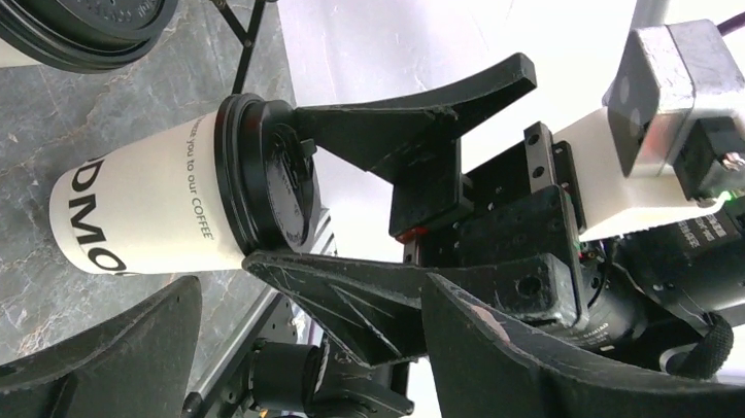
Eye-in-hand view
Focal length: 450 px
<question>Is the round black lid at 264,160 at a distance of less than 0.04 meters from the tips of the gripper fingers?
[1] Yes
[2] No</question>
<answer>2</answer>
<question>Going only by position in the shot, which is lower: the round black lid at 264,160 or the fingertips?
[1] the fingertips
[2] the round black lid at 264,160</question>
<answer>1</answer>
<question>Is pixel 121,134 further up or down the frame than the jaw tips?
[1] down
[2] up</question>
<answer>2</answer>
